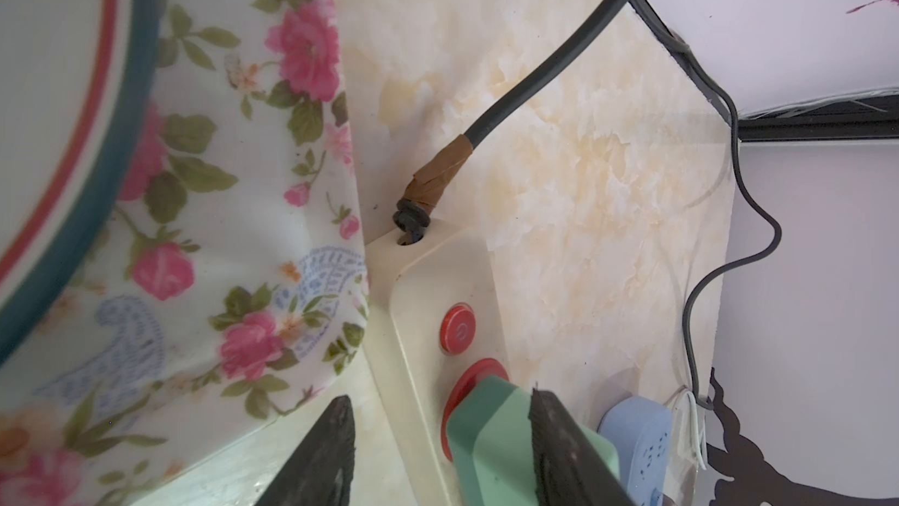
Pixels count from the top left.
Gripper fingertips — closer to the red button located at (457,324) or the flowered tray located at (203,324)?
red button
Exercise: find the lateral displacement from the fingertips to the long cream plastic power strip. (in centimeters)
0.2 left
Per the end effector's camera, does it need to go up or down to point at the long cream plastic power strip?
up
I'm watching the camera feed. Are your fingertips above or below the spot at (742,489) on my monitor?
above
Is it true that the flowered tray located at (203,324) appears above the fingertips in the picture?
yes
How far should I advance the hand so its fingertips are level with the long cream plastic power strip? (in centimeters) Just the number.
3.5
